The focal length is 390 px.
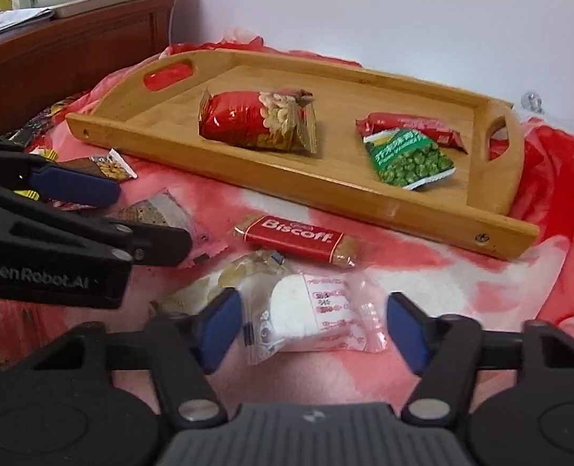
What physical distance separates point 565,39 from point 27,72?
759mm

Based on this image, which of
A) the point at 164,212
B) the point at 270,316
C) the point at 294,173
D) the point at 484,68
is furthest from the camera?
the point at 484,68

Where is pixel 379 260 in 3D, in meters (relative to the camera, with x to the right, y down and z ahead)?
(0.049, 0.015, 0.209)

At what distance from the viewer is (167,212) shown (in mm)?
209

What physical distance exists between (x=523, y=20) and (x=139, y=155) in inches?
21.37

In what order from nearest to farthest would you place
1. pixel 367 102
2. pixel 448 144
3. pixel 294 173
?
pixel 294 173 < pixel 448 144 < pixel 367 102

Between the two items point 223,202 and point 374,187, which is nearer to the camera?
point 374,187

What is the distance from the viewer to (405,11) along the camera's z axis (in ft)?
1.701

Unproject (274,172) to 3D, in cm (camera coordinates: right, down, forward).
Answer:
(-0.8, -3.7, 23.7)

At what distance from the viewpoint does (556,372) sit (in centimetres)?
5.9

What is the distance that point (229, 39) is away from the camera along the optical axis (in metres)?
0.652

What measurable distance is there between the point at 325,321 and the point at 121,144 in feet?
0.734

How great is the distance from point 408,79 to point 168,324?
1.291 ft

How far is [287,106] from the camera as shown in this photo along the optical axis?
272 millimetres

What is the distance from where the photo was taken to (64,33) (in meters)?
0.432

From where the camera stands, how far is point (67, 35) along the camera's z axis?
43.8 centimetres

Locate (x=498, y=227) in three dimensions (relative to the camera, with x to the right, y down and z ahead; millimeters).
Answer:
(113, -1, 192)

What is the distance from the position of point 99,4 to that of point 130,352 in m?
0.598

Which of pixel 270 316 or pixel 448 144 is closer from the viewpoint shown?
pixel 270 316

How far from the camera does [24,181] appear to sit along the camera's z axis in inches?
6.51

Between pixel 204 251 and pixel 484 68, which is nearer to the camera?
pixel 204 251

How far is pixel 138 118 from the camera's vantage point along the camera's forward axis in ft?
1.109

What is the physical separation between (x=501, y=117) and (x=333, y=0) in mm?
394
